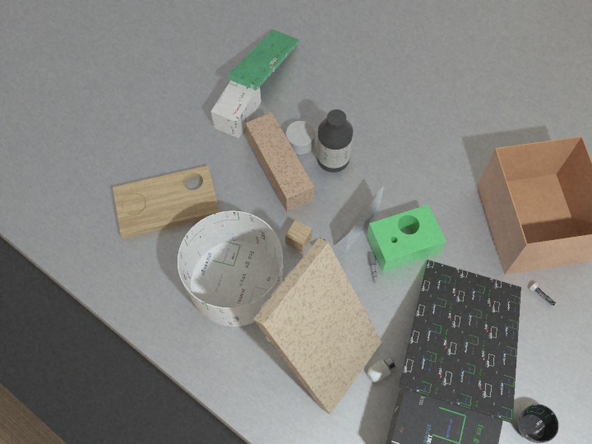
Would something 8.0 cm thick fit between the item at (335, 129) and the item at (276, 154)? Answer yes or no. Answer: no
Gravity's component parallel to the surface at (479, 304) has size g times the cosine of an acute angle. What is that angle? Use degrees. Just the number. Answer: 65
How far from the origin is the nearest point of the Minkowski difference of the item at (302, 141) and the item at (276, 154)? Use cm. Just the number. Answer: 0.5
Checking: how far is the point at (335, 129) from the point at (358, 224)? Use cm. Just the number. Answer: 15.0
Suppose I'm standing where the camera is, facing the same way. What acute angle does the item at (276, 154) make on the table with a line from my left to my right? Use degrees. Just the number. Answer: 64
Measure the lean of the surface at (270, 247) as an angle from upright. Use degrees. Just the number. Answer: 4
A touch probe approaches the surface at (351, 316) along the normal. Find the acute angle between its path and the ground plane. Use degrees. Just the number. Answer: 26
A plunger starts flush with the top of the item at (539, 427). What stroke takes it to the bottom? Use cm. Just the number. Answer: 3.5
